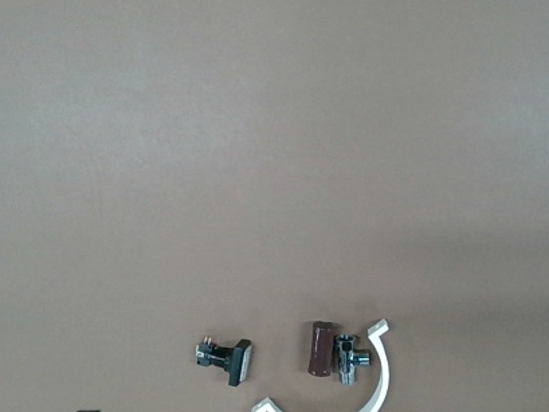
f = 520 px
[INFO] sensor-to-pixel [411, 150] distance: 60.7 cm
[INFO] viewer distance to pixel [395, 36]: 60.0 cm
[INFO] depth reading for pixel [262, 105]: 61.4 cm
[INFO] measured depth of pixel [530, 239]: 60.4 cm
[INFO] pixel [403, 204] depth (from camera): 61.2 cm
